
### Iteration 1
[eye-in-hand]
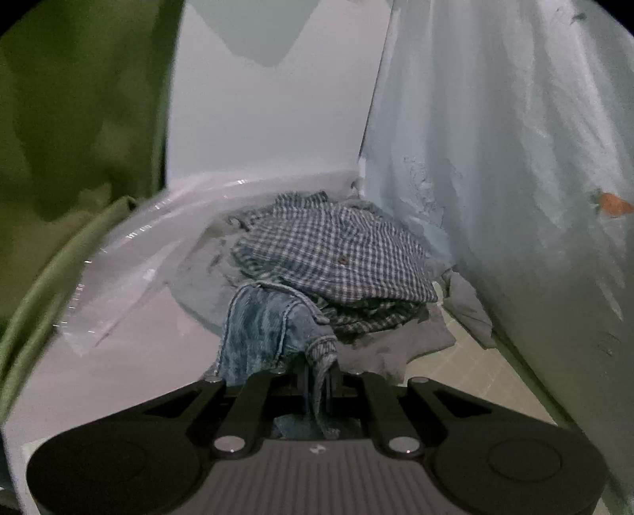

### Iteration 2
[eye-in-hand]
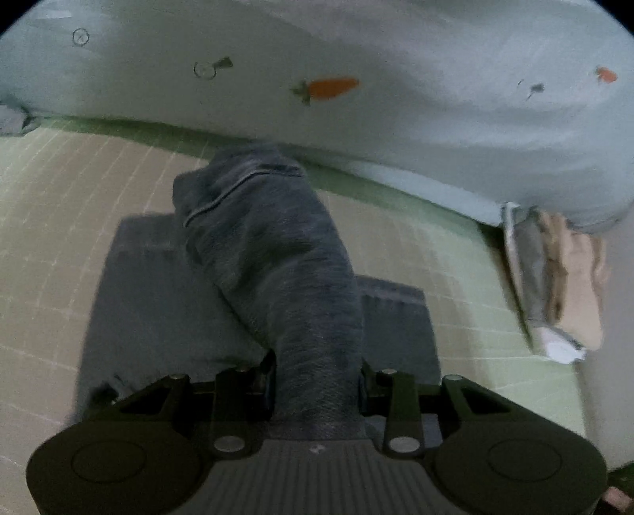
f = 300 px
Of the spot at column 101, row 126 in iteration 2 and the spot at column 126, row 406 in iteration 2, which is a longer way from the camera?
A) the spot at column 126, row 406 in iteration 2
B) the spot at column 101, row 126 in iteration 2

B)

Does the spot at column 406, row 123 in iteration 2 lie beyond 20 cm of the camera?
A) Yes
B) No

A)

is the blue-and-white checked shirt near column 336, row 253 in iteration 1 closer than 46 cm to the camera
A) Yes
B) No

A)

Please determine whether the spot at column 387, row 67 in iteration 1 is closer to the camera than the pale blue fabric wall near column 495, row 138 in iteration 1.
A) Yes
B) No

B)

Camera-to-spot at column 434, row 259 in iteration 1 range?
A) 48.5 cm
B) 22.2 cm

A)

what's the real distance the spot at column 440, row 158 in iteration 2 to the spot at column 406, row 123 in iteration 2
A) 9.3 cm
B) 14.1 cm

A)

